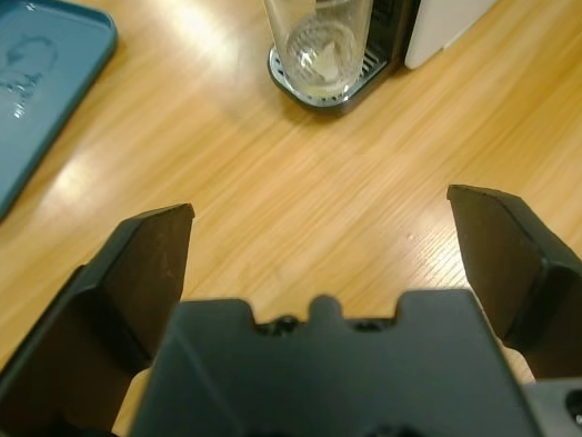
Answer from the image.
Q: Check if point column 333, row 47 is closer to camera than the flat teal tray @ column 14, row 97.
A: yep
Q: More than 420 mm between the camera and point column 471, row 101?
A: nope
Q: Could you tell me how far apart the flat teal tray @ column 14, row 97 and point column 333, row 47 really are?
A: approx. 302 mm
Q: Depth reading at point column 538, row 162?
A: approx. 253 mm
